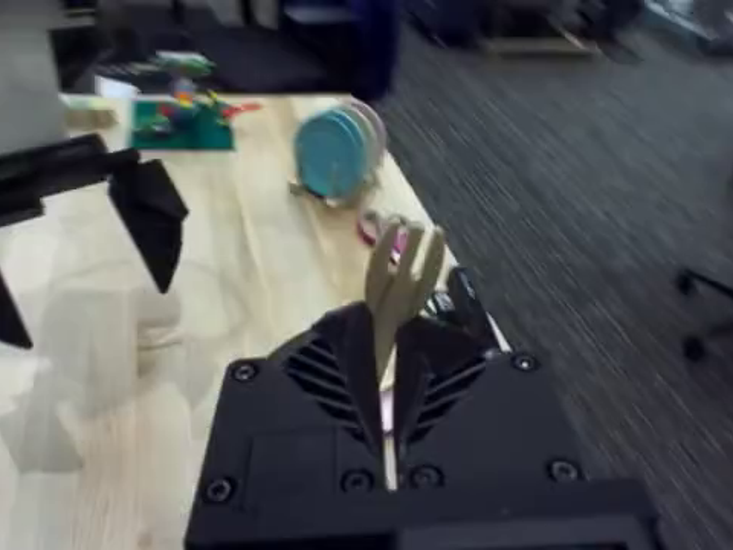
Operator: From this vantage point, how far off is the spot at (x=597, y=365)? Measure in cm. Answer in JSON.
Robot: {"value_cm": 175.4}
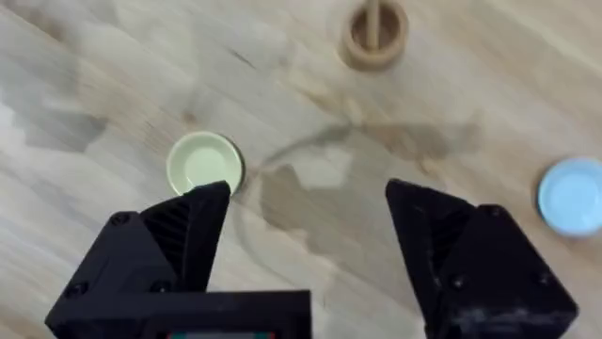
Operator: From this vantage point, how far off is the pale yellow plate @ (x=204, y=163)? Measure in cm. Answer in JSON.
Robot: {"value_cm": 36.9}
